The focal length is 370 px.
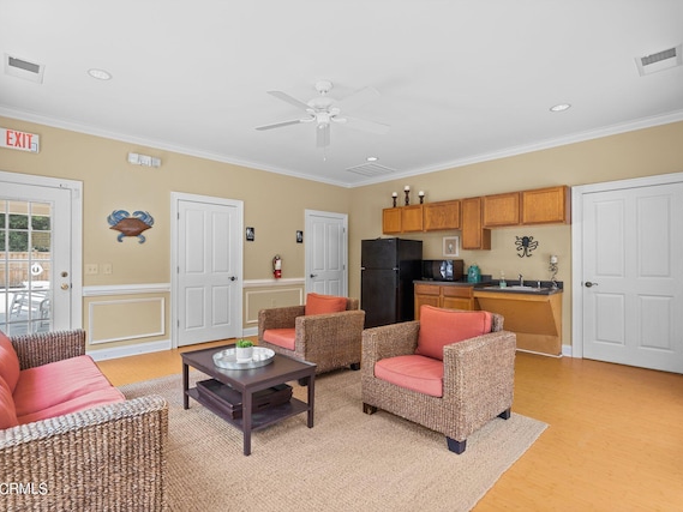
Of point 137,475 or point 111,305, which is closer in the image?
point 137,475

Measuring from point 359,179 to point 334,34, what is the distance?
446cm

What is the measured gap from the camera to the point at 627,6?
2.33 metres

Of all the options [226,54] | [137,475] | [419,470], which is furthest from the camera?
[226,54]

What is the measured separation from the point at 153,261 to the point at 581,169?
5502mm

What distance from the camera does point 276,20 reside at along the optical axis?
2377mm

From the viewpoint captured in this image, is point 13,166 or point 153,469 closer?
point 153,469

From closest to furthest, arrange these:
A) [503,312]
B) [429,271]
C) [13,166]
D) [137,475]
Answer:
[137,475] → [13,166] → [503,312] → [429,271]

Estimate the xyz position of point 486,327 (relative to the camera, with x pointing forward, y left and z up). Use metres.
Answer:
(2.87, -1.10, -0.55)

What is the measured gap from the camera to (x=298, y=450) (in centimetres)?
239

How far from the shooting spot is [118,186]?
14.6 feet

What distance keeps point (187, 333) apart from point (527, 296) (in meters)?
4.42

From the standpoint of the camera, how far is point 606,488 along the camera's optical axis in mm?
2107

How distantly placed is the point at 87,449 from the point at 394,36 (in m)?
2.83

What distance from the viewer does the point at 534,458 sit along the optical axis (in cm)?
238

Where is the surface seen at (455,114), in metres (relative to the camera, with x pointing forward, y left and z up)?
(3.98, -1.19, 1.49)

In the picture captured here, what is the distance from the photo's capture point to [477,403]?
2487mm

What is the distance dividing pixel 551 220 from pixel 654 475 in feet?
9.96

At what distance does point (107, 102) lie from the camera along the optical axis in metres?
3.55

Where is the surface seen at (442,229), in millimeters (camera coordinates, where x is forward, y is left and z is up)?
(5732, -1524, 402)

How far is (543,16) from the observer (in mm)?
2399

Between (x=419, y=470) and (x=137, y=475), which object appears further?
(x=419, y=470)

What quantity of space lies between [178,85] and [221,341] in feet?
11.7
